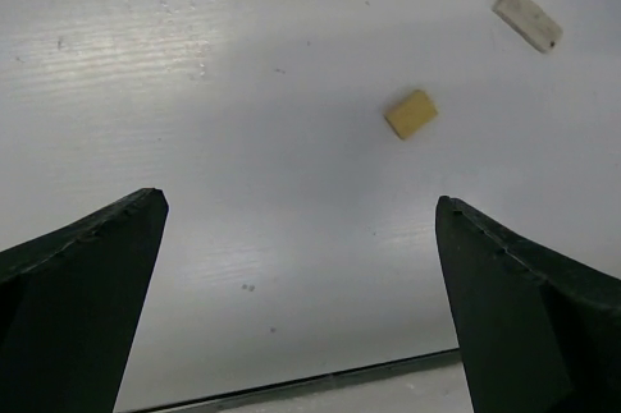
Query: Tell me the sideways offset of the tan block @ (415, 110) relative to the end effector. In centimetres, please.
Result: Approximately 7.5 cm right.
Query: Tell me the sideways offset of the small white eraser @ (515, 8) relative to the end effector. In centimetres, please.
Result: Approximately 14.8 cm right.
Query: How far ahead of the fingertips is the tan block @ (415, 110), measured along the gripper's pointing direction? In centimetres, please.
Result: Something like 16.8 cm.
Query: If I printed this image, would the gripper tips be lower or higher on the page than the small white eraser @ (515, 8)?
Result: The gripper tips are lower in the image.
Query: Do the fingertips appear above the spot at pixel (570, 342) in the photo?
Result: Yes.
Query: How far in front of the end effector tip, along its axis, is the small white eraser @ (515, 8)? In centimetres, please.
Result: Close to 22.9 cm.
